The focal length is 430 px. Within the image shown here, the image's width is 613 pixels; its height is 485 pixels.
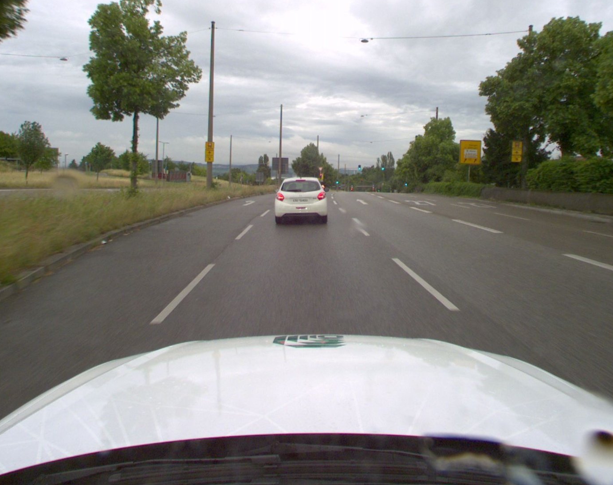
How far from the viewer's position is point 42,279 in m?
6.64

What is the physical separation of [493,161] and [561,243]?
22.8m

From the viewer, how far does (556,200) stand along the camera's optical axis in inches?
817

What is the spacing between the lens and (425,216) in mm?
15589

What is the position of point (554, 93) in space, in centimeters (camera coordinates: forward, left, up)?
(2296, -1374, 814)

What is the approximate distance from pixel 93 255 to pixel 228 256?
2.78 metres

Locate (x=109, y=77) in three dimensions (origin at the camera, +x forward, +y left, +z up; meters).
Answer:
(17.64, 8.55, 7.00)

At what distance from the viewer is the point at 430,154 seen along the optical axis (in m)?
56.2

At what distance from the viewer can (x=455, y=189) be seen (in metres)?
36.0

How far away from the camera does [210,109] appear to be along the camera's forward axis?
28579 mm

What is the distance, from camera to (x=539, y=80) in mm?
23908

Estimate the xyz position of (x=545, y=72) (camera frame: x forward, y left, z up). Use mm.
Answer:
(24526, -14254, 10009)

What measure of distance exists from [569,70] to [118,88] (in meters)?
22.6

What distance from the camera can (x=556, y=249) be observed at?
29.1ft

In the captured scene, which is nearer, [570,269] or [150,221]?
[570,269]

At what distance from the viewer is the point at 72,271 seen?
23.9 ft

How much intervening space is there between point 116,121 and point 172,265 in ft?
45.1

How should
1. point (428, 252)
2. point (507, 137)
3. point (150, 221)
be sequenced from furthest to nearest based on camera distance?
point (507, 137) > point (150, 221) > point (428, 252)

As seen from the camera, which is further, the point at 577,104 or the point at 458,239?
the point at 577,104

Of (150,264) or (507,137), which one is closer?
(150,264)

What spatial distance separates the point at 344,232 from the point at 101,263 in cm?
605

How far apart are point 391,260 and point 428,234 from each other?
3.69 m

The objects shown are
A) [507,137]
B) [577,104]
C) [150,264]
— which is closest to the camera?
[150,264]
